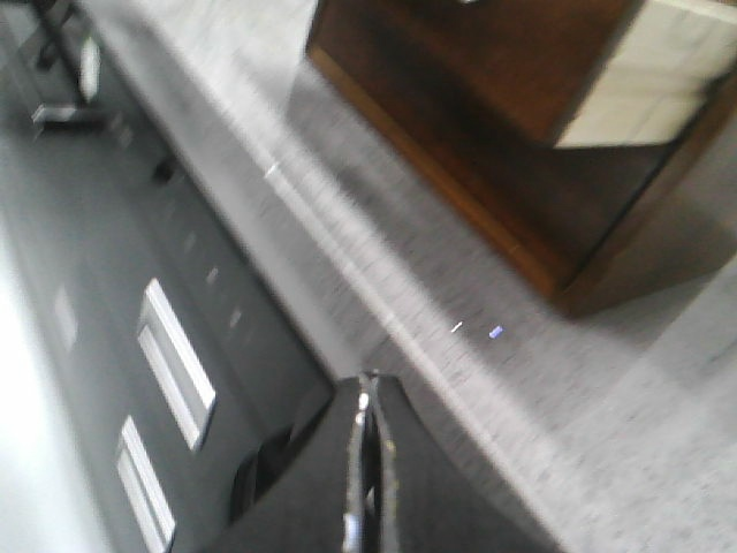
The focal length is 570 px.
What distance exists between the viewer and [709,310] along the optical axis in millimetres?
421

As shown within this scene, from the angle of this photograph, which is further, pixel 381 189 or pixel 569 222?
pixel 381 189

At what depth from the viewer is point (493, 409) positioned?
0.872 feet

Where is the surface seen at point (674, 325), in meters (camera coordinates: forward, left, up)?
(0.386, -0.209, -0.042)

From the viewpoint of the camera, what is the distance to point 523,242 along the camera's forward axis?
13.74 inches

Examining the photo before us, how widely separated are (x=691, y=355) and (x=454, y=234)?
169 mm

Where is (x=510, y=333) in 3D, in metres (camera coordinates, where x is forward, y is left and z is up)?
(0.312, -0.080, -0.039)

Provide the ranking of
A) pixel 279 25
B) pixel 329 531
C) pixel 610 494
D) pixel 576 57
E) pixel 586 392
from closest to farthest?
1. pixel 329 531
2. pixel 576 57
3. pixel 610 494
4. pixel 586 392
5. pixel 279 25

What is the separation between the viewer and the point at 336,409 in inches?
3.75

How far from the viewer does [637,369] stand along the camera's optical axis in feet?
1.09

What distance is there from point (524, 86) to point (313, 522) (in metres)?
0.20

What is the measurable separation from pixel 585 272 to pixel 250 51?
31.2 cm

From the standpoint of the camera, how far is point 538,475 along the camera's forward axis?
0.25 metres

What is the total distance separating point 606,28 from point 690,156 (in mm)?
108

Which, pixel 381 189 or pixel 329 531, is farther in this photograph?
pixel 381 189

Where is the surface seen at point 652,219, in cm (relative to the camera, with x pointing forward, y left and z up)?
(29.3, -14.8, 2.2)

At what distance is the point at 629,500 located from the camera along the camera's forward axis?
0.25 meters

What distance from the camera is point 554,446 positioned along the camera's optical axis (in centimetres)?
26.2

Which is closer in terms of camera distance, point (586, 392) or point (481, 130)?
point (586, 392)

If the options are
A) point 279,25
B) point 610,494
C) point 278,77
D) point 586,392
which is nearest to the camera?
point 610,494

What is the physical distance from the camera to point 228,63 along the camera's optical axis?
0.43 metres

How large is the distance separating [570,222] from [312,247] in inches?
5.79
